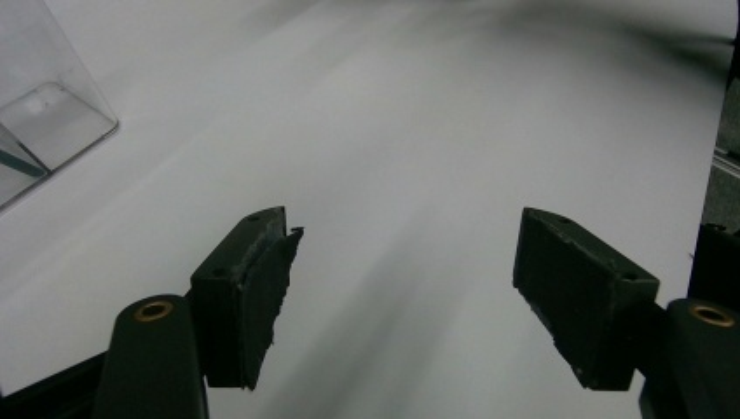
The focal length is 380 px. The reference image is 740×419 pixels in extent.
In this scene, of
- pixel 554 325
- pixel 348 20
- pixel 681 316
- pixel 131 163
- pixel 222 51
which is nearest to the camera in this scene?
pixel 681 316

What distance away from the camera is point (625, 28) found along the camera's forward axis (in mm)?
318

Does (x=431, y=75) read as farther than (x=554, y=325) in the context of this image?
Yes

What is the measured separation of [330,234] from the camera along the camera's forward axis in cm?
18.8

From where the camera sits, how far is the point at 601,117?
0.26 m

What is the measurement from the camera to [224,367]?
0.227 ft

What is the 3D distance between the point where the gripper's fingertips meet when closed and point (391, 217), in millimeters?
84

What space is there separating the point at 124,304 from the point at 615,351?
17.6cm

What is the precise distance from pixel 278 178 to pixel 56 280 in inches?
4.18

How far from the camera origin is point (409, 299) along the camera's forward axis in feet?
0.58

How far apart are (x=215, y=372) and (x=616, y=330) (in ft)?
0.24

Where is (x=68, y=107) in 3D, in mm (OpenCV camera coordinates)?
(-147, -50, 183)

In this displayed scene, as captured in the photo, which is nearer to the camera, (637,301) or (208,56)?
(637,301)

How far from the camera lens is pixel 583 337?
0.07 meters

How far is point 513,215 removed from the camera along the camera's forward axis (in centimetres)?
20.6

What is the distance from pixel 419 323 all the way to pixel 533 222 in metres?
0.09

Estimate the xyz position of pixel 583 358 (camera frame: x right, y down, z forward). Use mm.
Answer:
(43, 30, 75)

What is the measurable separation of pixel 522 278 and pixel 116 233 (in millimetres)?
177

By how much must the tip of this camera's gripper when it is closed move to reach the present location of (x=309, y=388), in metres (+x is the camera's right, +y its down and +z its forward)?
(-0.034, 0.066, 0.039)

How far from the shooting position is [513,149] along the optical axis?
9.12 inches

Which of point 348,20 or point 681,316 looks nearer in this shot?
point 681,316

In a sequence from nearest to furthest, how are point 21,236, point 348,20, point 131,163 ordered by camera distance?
point 21,236 → point 131,163 → point 348,20

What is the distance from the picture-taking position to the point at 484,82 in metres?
0.26

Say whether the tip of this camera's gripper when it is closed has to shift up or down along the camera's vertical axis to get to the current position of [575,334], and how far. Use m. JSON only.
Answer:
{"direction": "down", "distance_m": 0.019}

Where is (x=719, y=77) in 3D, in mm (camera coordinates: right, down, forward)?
(278, -104, 297)

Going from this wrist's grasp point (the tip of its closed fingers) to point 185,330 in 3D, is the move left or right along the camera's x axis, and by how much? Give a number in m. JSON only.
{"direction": "left", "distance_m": 0.040}

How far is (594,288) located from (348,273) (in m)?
0.12
